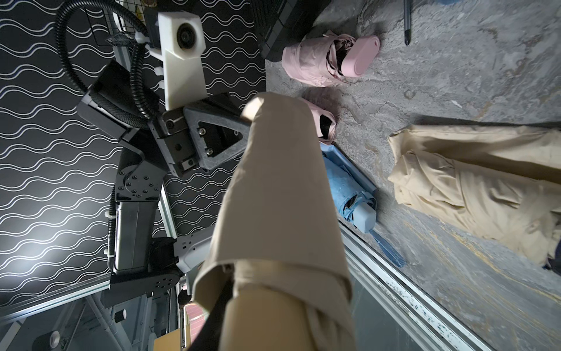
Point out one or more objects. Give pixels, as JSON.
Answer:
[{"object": "cream umbrella", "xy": [264, 322]}]

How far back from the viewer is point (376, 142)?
1.023 feet

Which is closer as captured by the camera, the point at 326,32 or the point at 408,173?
the point at 408,173

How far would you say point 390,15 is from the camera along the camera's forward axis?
256mm

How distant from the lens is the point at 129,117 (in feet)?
0.805

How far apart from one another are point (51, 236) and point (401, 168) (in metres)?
0.895

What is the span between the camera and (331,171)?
36.8cm

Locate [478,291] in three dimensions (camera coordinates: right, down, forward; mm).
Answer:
(240, 129, 227)

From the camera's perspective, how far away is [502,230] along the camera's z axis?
6.47 inches

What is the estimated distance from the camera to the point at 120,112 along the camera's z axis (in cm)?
24.2

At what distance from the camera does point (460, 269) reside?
0.240 m

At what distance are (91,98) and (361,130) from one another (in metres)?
0.382

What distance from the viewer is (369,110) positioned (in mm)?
313

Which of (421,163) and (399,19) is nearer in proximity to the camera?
(421,163)

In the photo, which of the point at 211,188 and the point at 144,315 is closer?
the point at 144,315

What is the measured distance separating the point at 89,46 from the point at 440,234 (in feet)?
2.645

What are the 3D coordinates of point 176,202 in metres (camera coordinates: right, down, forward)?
(-0.346, 0.104, 0.712)
